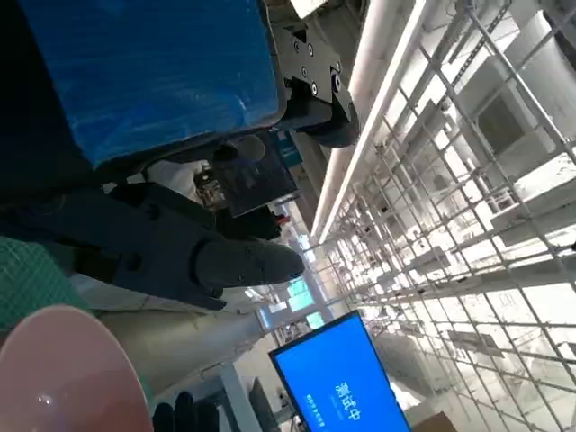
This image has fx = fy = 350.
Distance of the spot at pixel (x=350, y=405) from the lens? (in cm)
roughly 114.0 cm
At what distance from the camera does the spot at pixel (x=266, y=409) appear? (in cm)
roughly 117.8 cm
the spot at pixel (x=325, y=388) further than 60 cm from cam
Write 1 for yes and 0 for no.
1
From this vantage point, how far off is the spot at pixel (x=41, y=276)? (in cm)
roughly 41.2 cm
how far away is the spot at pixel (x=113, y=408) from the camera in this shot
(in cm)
roughly 32.6 cm
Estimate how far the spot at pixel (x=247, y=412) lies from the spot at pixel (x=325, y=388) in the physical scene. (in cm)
roughly 26.0 cm
